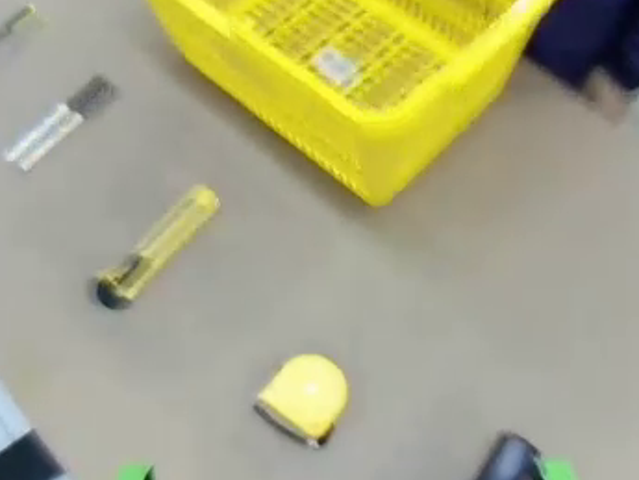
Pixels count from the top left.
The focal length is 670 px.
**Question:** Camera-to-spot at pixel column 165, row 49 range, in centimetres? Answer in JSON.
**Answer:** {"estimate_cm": 71.2}

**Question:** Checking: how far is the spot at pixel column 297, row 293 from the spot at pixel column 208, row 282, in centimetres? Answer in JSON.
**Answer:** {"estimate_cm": 8.1}

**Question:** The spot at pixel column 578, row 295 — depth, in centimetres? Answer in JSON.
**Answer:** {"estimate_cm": 56.0}

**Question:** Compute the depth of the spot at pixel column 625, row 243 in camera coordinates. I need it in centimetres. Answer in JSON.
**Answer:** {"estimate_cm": 57.6}

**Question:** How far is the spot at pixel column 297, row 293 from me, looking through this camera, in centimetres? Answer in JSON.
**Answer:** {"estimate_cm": 58.3}

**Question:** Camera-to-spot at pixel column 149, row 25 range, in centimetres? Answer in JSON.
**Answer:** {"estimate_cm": 73.1}

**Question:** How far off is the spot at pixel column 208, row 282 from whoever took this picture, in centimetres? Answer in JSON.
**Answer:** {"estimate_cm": 59.4}

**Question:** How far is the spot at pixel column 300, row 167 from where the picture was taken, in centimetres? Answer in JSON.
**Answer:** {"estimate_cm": 63.5}

